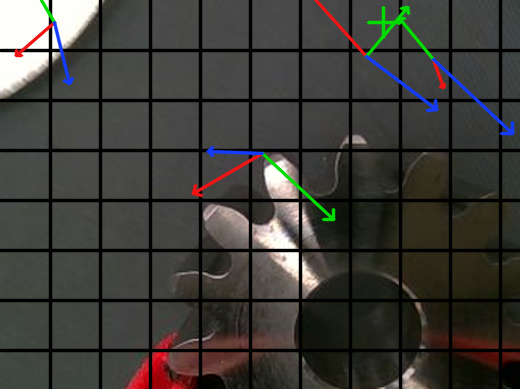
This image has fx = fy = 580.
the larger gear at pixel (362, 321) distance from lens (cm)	7.5
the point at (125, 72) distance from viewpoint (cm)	14.6
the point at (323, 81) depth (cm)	14.5
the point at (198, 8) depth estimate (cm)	14.3
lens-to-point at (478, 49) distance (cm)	14.2
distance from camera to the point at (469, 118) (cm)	14.4
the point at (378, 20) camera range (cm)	14.2
